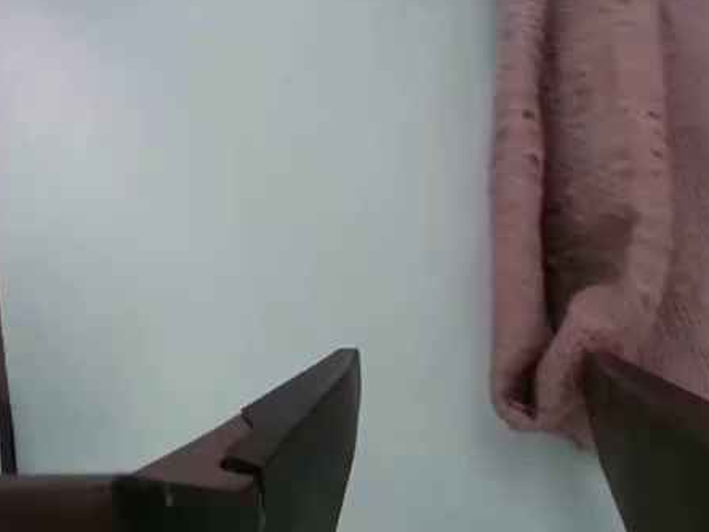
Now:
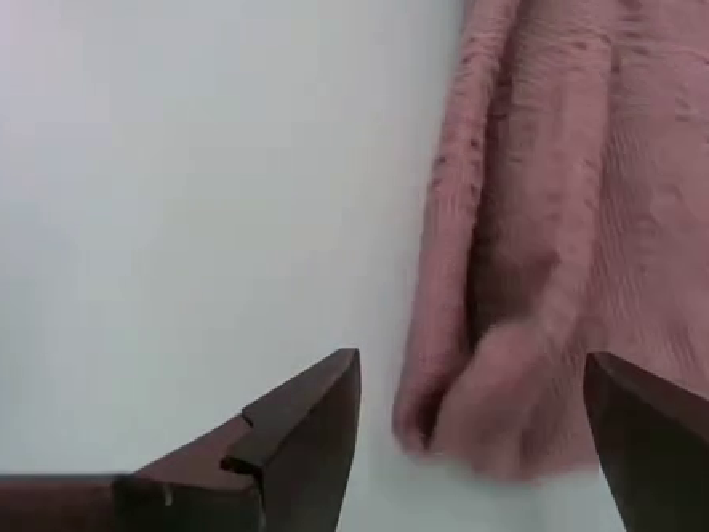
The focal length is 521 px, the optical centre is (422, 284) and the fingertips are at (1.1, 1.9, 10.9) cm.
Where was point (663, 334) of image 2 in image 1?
out of view
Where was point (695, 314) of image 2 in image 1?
out of view
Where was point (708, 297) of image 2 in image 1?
out of view
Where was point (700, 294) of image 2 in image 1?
out of view
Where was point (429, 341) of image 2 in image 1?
[513, 315]
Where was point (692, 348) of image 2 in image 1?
out of view
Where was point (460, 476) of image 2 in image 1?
[563, 446]
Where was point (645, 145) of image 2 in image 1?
[708, 87]
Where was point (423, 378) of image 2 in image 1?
[513, 351]
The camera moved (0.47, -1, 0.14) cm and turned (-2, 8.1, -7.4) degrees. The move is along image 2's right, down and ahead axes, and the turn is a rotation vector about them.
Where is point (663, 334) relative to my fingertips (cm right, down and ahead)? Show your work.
Match in image 1: out of view, so can't triangulate
Estimated depth: about 15.9 cm
Right of the camera = (x - centre x) * depth / focal length = (663 - 422) * 15.9 / 521 = 7.4 cm
Down from the camera = (y - centre y) * depth / focal length = (334 - 284) * 15.9 / 521 = 1.5 cm
Offset = (right, down, depth) - fingertips = (7.4, 1.5, 15.9) - (1.1, 1.9, 10.9) = (6.3, -0.4, 5.0) cm
Between the fingers? no
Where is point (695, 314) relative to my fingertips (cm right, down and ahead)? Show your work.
Match in image 1: out of view, so can't triangulate
Estimated depth: about 16.1 cm
Right of the camera = (x - centre x) * depth / focal length = (695 - 422) * 16.1 / 521 = 8.4 cm
Down from the camera = (y - centre y) * depth / focal length = (314 - 284) * 16.1 / 521 = 0.9 cm
Offset = (right, down, depth) - fingertips = (8.4, 0.9, 16.1) - (1.1, 1.9, 10.9) = (7.3, -1.0, 5.2) cm
Between the fingers? no
